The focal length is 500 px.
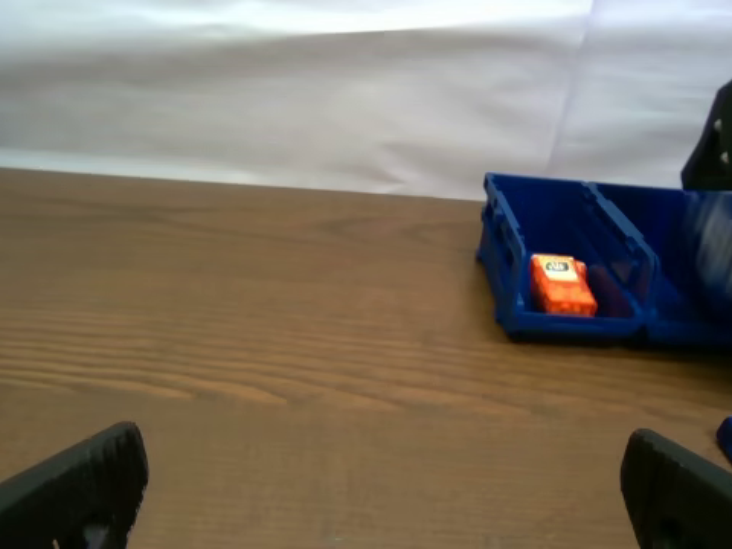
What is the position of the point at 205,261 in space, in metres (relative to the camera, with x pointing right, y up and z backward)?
(-0.148, 0.012, -0.458)

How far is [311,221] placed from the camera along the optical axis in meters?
0.541

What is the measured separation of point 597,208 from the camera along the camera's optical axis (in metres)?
0.429

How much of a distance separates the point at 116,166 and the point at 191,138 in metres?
0.104

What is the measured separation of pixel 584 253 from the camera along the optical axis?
0.444 meters

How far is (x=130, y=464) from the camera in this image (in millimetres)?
97

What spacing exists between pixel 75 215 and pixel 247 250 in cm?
19.4

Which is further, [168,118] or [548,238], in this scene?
[168,118]

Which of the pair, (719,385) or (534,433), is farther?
(719,385)

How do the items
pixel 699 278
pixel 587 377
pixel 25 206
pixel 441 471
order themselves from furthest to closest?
pixel 25 206 > pixel 699 278 > pixel 587 377 > pixel 441 471

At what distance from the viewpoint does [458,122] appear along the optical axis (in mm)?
564

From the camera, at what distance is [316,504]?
0.262 meters

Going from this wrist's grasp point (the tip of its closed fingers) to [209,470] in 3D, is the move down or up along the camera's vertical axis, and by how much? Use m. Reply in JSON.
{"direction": "down", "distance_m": 0.073}

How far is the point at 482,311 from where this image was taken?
1.371 feet

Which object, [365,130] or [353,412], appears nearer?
[353,412]

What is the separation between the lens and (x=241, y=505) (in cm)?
25.8

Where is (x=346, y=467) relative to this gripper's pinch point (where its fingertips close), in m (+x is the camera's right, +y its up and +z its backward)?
(-0.012, -0.074, -0.185)

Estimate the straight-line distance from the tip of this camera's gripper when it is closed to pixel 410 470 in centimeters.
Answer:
20.3

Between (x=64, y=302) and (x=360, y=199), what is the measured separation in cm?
33.0

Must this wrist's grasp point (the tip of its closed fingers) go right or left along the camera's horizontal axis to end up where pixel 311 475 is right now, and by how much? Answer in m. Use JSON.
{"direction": "left", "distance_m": 0.032}

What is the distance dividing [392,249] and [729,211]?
1.088 ft

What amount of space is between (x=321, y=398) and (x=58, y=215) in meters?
0.371

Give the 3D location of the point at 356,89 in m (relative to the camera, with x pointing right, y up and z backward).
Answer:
(-0.011, 0.206, -0.550)

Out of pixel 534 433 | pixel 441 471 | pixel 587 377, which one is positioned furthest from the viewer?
pixel 587 377

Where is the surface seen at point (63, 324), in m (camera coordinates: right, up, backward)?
(-0.225, -0.037, -0.370)

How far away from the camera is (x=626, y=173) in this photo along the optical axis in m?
0.591

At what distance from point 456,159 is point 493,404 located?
1.126 ft
